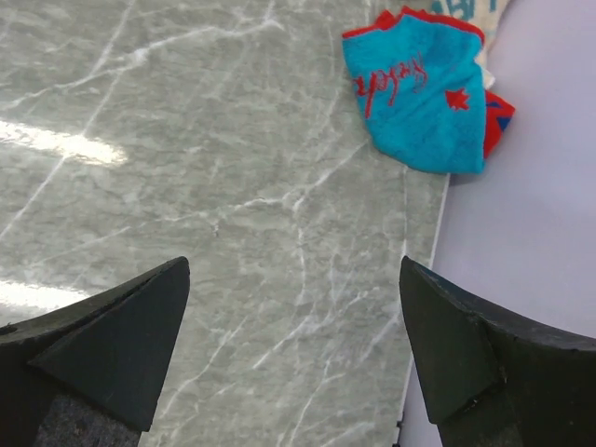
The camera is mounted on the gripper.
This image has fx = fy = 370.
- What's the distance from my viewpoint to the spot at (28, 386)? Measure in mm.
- 65 millimeters
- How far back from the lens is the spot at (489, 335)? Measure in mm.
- 76 millimeters
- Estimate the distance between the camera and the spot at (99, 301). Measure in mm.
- 98 millimeters
